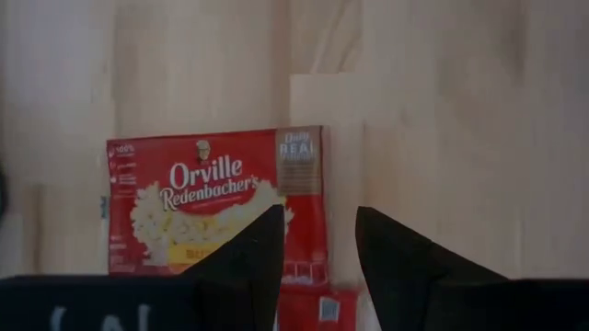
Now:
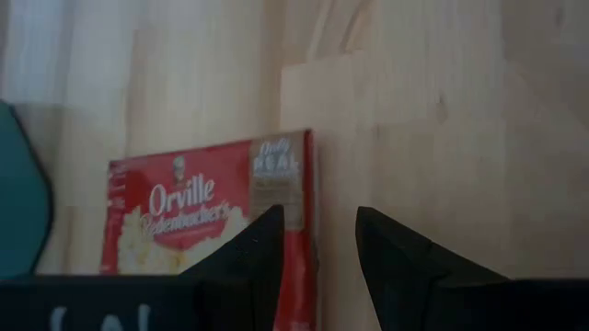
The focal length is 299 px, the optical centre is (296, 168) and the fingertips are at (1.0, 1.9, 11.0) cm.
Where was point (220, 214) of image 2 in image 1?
[249, 186]
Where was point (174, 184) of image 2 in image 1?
[197, 162]
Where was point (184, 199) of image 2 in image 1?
[210, 174]
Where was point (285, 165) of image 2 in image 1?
[306, 151]
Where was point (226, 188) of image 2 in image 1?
[255, 165]
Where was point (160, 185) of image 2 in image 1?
[181, 163]
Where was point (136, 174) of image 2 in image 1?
[149, 153]
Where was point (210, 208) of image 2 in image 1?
[238, 181]
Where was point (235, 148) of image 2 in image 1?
[261, 135]
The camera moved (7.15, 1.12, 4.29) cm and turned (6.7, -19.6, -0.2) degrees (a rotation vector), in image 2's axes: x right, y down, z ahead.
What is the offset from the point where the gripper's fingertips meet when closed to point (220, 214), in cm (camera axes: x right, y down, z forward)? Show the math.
Same point in image 1: (249, 186)
Lens distortion: small
With the camera's turn undone = (249, 186) rotated by (-6.7, 19.6, 0.2) degrees = (352, 222)
Shift in x = 352 - 220 = 132 px
Pixels from centre = 352 - 296 = 56 px
Depth = (focal length * move right - pixels from centre * move ahead) / shift = (299 * 7.15 - 56 * 4.29) / 132 = (2137.85 - 240.24) / 132 = 1897.61 / 132 = 14.4 cm
Right of the camera = (x - centre x) * depth / focal length = (220 - 296) * 14.4 / 299 = -3.7 cm
Down from the camera = (y - centre y) * depth / focal length = (214 - 168) * 14.4 / 299 = 2.2 cm
Offset = (right, down, depth) - fingertips = (-3.7, 2.2, 14.4) - (1.0, 1.9, 11.0) = (-4.7, 0.3, 3.4) cm
Is that point where the fingertips would close? no
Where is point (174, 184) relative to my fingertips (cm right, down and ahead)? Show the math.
Same point in image 1: (197, 162)
Lens distortion: small
With the camera's turn undone = (197, 162) rotated by (-6.7, 19.6, 0.2) degrees = (303, 197)
Shift in x = 303 - 174 = 129 px
Pixels from centre = 303 - 296 = 7 px
Depth = (focal length * move right - pixels from centre * move ahead) / shift = (299 * 7.15 - 7 * 4.29) / 129 = (2137.85 - 30.03) / 129 = 2107.82 / 129 = 16.3 cm
Right of the camera = (x - centre x) * depth / focal length = (174 - 296) * 16.3 / 299 = -6.7 cm
Down from the camera = (y - centre y) * depth / focal length = (184 - 168) * 16.3 / 299 = 0.9 cm
Offset = (right, down, depth) - fingertips = (-6.7, 0.9, 16.3) - (1.0, 1.9, 11.0) = (-7.7, -1.0, 5.3) cm
Is that point where the fingertips would close? no
